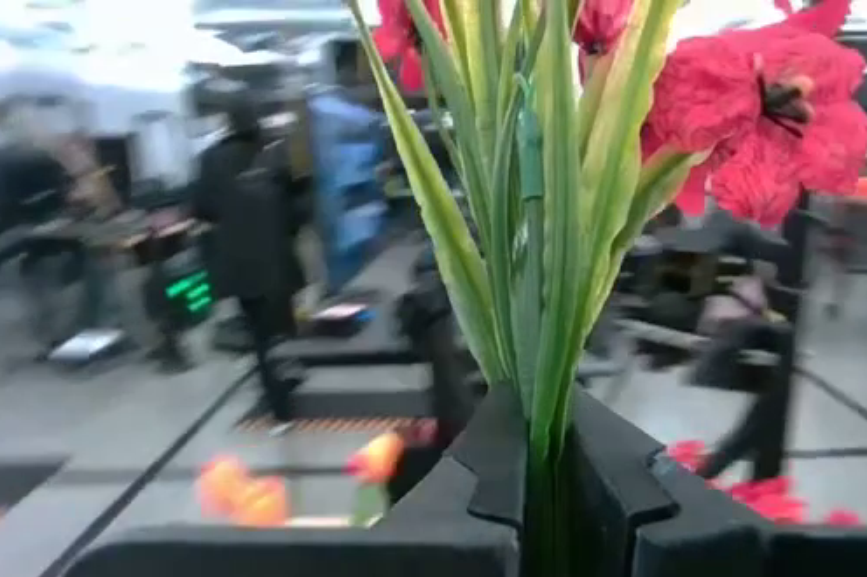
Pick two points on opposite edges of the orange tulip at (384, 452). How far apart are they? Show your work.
Physical span ≈ 5.1 cm
Edges: (360, 477), (401, 437)
Span in the image = √((401 − 360)² + (477 − 437)²) = 57 px
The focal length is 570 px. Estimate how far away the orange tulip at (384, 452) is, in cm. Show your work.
Distance = focal length × physical span / span in the image = 570 × 5.1 / 57 = 51.0 cm
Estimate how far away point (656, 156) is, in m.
0.117
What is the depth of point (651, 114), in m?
0.118
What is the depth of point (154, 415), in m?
3.296
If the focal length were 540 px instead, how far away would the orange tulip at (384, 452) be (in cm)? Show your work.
Distance = focal length × physical span / span in the image = 540 × 5.1 / 57 = 48.3 cm
